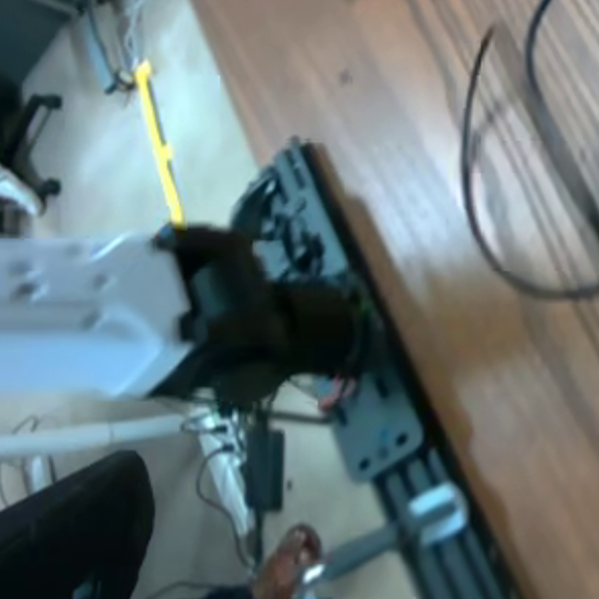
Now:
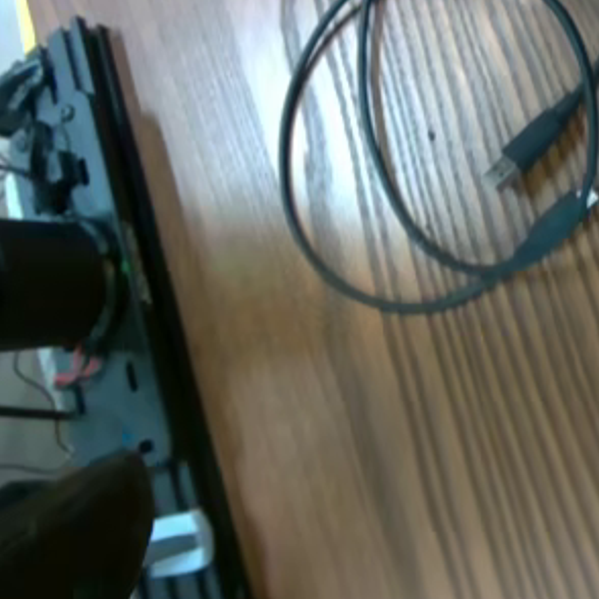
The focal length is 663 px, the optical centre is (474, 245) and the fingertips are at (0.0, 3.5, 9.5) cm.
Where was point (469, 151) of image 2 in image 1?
out of view
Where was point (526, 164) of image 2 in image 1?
out of view
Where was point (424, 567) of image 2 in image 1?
out of view
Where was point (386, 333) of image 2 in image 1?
[577, 315]
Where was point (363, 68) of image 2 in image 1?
[520, 120]
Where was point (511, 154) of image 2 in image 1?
out of view
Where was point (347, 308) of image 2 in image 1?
[540, 306]
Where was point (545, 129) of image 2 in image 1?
out of view
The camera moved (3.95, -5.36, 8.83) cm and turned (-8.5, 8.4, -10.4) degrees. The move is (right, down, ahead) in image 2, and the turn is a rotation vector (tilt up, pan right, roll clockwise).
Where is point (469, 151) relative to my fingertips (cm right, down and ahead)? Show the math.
Same point in image 1: out of view, so can't triangulate
Depth by eye ≈ 28.5 cm
Right of the camera = (x - centre x) * depth / focal length = (469 - 474) * 28.5 / 663 = -0.2 cm
Down from the camera = (y - centre y) * depth / focal length = (151 - 245) * 28.5 / 663 = -4.0 cm
From the fingertips = (right, down, depth) - fingertips = (-0.2, -4.0, 28.5) - (0.0, 3.5, 9.5) = (-0.2, -7.5, 19.0) cm
Between the fingers? no
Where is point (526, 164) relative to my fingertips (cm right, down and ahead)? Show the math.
Same point in image 1: out of view, so can't triangulate
Depth by eye ≈ 26.2 cm
Right of the camera = (x - centre x) * depth / focal length = (526 - 474) * 26.2 / 663 = 2.1 cm
Down from the camera = (y - centre y) * depth / focal length = (164 - 245) * 26.2 / 663 = -3.2 cm
From the fingertips = (right, down, depth) - fingertips = (2.1, -3.2, 26.2) - (0.0, 3.5, 9.5) = (2.1, -6.7, 16.7) cm
Between the fingers? no
